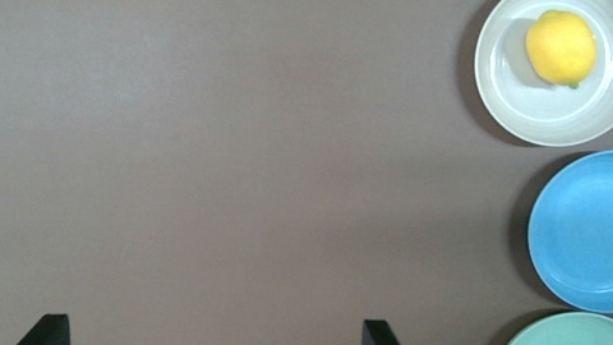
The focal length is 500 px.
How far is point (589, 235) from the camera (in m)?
0.601
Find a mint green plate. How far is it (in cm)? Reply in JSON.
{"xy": [548, 343], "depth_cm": 61.4}
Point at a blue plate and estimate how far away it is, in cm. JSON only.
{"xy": [591, 215], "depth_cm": 59.9}
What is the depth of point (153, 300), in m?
0.635
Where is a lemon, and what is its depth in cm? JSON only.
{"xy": [560, 42], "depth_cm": 53.2}
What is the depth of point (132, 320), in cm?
63.8
